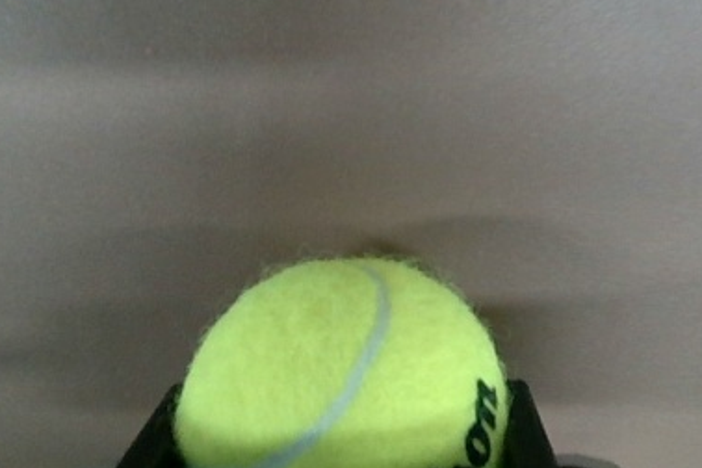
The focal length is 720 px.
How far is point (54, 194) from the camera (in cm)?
16.5
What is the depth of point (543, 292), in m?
0.17
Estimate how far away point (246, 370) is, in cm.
12.1
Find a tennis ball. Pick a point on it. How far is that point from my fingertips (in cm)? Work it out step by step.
Where the fingertips would meet: pixel (349, 413), depth ≈ 16.4 cm
Tennis ball: pixel (340, 416), depth ≈ 11.3 cm
Ahead = object depth - fingertip depth = 11.3 - 16.4 = -5.1 cm
Right of the fingertips ≈ 0.2 cm
Down from the fingertips ≈ -1.8 cm
Straight-line distance = √(ahead² + right² + down²) = √((-5.1)² + 0.2² + (-1.8)²) = 5.4 cm
